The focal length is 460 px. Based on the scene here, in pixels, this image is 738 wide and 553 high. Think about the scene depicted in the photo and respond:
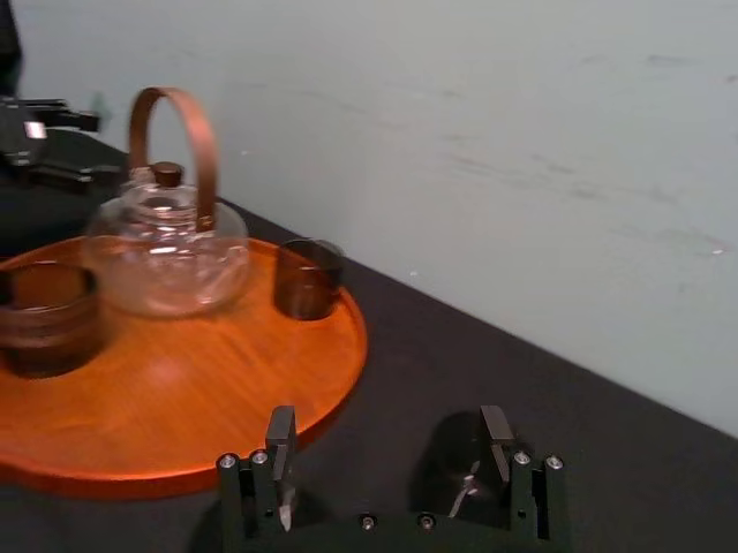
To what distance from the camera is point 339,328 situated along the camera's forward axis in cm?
44.4

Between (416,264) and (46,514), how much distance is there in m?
0.42

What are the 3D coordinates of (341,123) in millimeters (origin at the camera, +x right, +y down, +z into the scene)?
(-36, -195, 553)

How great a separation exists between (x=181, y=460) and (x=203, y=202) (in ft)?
0.64

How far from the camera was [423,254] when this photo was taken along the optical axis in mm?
549

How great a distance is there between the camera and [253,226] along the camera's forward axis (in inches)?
24.39

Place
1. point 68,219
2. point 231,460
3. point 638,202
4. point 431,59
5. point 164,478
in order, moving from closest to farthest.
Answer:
point 231,460 → point 164,478 → point 638,202 → point 431,59 → point 68,219

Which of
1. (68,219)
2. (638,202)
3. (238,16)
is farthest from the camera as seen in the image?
(238,16)

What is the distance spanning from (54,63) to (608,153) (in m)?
0.94

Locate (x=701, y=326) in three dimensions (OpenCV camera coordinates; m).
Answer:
(0.307, 0.040, 0.419)

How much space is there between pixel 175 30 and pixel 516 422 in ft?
2.23

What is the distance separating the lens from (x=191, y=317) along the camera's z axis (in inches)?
16.28

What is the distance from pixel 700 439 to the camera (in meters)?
0.40

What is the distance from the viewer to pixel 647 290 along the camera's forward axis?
434 mm

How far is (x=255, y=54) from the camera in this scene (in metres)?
0.59

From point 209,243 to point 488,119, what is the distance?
11.81 inches

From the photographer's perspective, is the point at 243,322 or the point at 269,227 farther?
the point at 269,227

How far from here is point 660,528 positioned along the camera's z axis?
31.4 cm

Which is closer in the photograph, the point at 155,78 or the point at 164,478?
the point at 164,478

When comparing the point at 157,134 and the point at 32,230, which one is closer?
the point at 32,230

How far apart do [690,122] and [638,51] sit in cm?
7.5

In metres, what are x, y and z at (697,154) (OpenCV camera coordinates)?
(0.277, -0.110, 0.382)

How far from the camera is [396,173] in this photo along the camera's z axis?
0.54 meters
